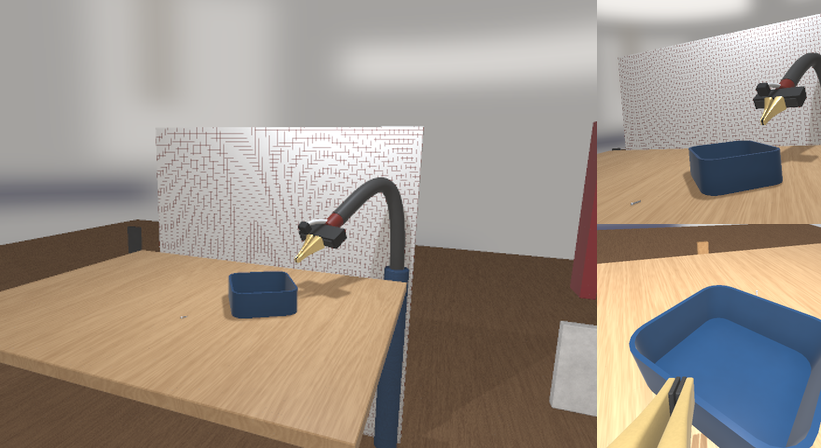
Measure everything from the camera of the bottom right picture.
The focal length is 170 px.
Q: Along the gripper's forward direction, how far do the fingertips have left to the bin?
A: 14.0 centimeters.
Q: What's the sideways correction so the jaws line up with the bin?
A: Right by 5.2 centimeters.
